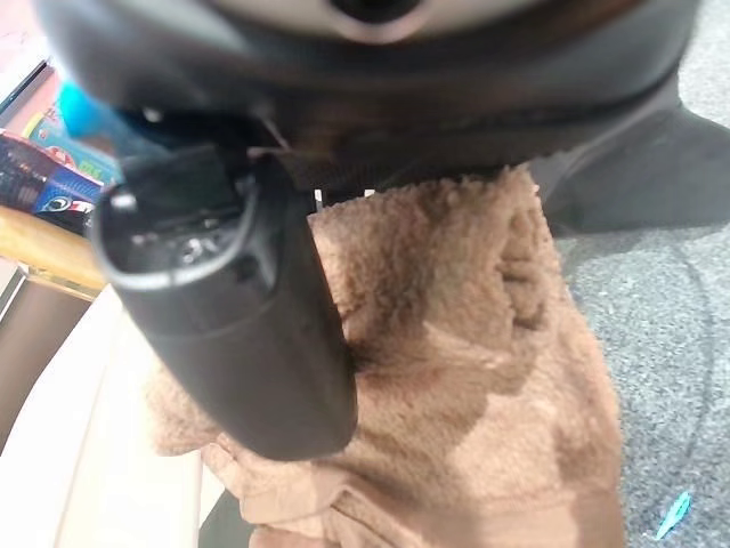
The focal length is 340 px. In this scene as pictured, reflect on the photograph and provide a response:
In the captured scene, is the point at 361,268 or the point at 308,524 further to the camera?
the point at 308,524

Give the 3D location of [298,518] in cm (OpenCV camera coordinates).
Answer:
(-2.3, 8.0, 11.8)

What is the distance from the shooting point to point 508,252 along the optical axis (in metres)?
0.079

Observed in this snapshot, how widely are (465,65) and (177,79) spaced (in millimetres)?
37

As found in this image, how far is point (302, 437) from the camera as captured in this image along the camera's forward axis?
81 millimetres

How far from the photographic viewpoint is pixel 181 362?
2.46 inches

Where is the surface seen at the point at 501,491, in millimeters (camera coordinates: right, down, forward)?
(35, 52, 87)

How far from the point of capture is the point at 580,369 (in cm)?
8.6

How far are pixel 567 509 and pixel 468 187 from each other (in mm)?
81

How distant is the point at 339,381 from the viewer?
3.05 inches

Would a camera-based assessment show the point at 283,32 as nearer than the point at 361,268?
Yes

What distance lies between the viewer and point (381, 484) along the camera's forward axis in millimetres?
101

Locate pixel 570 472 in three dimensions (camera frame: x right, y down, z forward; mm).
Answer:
(50, 46, 84)

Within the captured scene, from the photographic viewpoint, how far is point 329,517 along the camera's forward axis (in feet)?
0.363

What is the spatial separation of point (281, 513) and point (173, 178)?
117 mm

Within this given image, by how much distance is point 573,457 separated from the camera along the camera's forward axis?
0.084m

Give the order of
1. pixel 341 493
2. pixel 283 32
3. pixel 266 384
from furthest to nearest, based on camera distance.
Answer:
pixel 341 493
pixel 266 384
pixel 283 32

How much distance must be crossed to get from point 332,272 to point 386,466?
0.059 meters

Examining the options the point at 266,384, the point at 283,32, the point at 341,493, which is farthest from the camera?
the point at 341,493

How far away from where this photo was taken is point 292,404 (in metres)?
0.073

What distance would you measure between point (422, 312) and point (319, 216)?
0.033 meters

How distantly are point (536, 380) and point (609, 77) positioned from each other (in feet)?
0.212
